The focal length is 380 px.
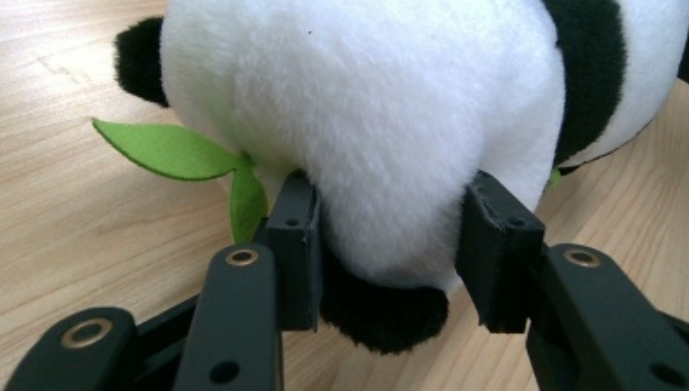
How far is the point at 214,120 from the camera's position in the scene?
0.102 m

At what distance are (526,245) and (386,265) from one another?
33mm

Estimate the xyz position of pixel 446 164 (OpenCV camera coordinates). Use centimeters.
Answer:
(2.3, -0.7, 8.5)

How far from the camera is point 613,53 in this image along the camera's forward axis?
0.381 ft

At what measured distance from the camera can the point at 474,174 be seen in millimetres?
92

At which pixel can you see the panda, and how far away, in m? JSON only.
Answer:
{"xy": [372, 94], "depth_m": 0.081}

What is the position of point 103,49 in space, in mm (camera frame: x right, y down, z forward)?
(-130, -79, 202)

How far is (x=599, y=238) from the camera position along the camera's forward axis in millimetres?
210

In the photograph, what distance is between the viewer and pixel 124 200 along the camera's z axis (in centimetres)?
15.1

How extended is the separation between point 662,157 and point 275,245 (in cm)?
33.8

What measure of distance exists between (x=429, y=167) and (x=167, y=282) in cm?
10.5

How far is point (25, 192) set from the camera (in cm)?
14.4

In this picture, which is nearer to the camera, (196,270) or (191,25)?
(191,25)

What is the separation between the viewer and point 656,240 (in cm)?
22.2

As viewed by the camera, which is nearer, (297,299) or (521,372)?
(297,299)

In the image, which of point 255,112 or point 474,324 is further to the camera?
point 474,324

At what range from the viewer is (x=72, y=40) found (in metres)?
0.201

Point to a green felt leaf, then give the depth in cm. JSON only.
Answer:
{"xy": [167, 148], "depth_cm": 9.9}

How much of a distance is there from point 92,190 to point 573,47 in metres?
0.180
